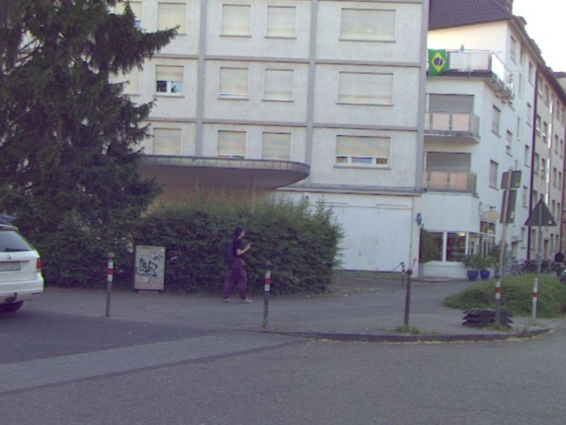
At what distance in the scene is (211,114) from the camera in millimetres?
32536

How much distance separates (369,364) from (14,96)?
1157 cm

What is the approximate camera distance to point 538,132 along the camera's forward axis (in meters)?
58.2

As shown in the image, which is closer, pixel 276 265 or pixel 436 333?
pixel 436 333

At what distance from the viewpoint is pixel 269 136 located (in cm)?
3302

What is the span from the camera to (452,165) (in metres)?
37.9

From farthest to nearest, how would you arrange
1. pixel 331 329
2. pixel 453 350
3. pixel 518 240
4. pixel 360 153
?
pixel 518 240 → pixel 360 153 → pixel 331 329 → pixel 453 350

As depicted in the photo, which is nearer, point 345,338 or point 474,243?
point 345,338

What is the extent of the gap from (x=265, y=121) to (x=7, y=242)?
23.7m

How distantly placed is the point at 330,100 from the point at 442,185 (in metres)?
7.53

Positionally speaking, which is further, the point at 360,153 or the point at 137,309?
the point at 360,153

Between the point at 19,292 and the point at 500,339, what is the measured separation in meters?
7.76

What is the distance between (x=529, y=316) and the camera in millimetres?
15413

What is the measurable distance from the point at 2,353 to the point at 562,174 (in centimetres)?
6806

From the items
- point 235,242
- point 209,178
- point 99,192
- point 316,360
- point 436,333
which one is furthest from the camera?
point 209,178

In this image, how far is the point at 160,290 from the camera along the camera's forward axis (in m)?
15.8

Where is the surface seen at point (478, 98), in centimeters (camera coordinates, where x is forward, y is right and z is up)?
(3834, 1026, 582)

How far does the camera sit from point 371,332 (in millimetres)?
11149

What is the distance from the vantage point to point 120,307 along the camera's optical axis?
38.2 ft

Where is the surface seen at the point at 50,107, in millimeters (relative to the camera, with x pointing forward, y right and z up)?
(15896, -5601, 2428)

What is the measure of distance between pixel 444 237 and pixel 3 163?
3229cm

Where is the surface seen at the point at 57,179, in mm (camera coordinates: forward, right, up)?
(16094, -5525, 783)

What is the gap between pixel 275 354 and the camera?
8773 mm
